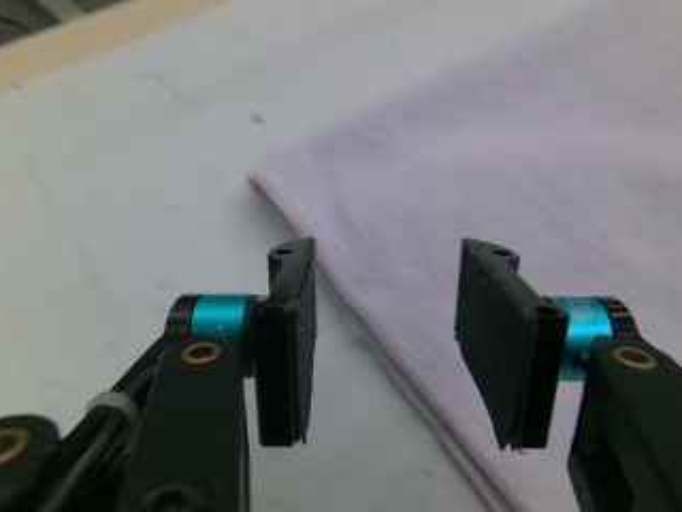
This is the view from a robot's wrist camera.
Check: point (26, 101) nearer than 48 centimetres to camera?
yes
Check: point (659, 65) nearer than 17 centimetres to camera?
no
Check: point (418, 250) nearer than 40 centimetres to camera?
yes
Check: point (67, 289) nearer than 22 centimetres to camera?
yes
